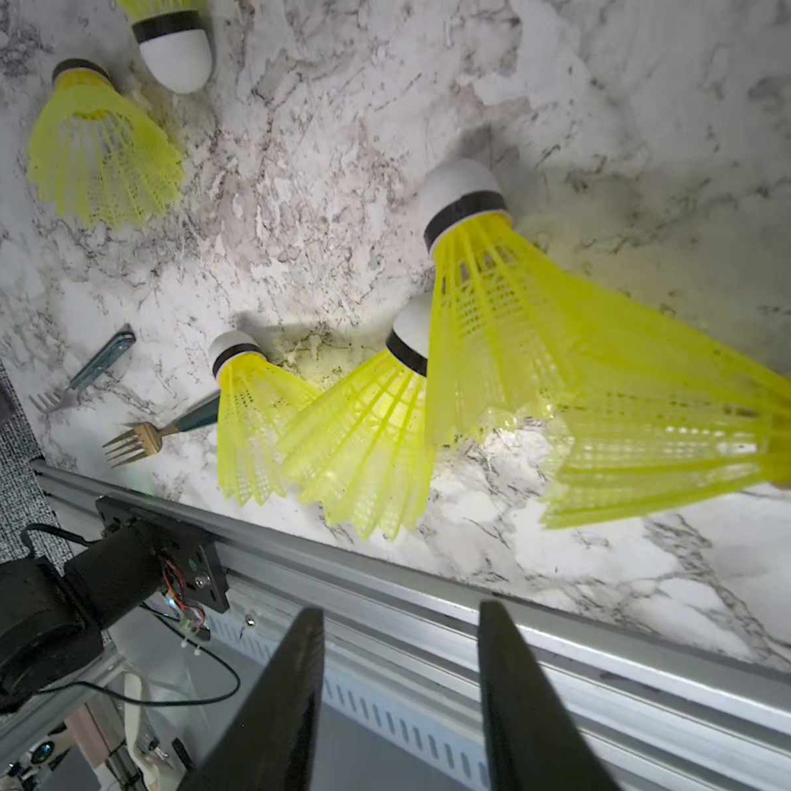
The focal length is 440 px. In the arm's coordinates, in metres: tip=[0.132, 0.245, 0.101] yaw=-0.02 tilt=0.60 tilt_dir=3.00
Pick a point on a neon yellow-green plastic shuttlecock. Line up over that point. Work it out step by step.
Neon yellow-green plastic shuttlecock: at (486, 256)
Where the gripper would land: (538, 448)
Offset right in the picture: about -0.011 m
Offset up in the picture: about 0.068 m
Picture right, in the arm's axes = (cos(yaw), sin(yaw)) = (cos(-0.02), sin(-0.02)) = (1.000, -0.020)
Picture up, in the arm's axes = (-sin(yaw), cos(yaw)) = (0.020, 1.000)
Move = offset right * picture right + offset up * picture up = -0.011 * (1.000, -0.020) + 0.068 * (0.020, 1.000) = (-0.010, 0.068) m
Goal = tip + move = (0.132, 0.245) + (-0.010, 0.068) = (0.122, 0.313) m
Length of the move = sqrt((-0.010)^2 + 0.068^2) = 0.069 m
Lined up before the move (within 0.02 m)? 0.069 >= 0.02, so no
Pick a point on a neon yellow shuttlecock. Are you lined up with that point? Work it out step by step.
Neon yellow shuttlecock: at (103, 160)
Where the gripper would land: (538, 448)
Offset right in the picture: about -0.208 m
Offset up in the picture: about 0.093 m
Picture right, in the arm's axes = (cos(yaw), sin(yaw)) = (cos(-0.02), sin(-0.02)) = (1.000, -0.020)
Picture up, in the arm's axes = (-sin(yaw), cos(yaw)) = (0.020, 1.000)
Move = offset right * picture right + offset up * picture up = -0.208 * (1.000, -0.020) + 0.093 * (0.020, 1.000) = (-0.206, 0.097) m
Goal = tip + move = (0.132, 0.245) + (-0.206, 0.097) = (-0.074, 0.342) m
Length of the move = sqrt((-0.206)^2 + 0.097^2) = 0.228 m
Lined up (within 0.02 m)? 0.228 >= 0.02, so no
